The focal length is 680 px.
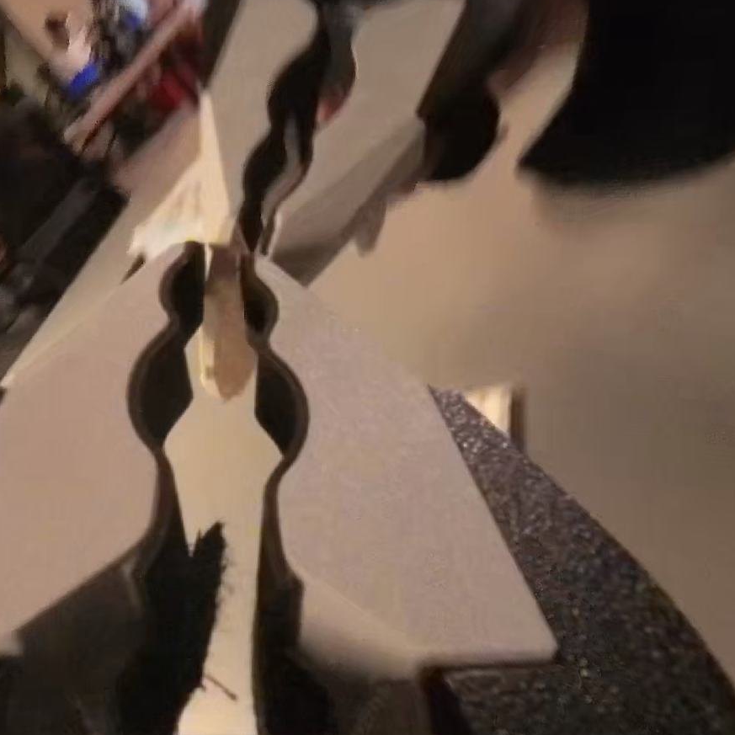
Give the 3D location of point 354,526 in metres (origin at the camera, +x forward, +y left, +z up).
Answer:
(0.078, 0.003, -0.017)

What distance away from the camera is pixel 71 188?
221.4 centimetres

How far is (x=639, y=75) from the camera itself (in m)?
0.305

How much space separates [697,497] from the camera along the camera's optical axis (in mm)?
197

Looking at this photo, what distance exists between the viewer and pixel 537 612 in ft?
0.243

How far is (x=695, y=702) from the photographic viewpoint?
70 mm

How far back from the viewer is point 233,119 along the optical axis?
0.579ft

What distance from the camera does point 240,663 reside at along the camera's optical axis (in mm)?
235

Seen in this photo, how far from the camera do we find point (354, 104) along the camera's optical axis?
0.176 meters

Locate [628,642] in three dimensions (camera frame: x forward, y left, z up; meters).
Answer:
(0.074, -0.023, -0.026)

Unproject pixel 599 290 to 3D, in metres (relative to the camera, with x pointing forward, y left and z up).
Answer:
(0.263, -0.075, 0.029)

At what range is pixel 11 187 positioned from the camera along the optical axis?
6.558 feet
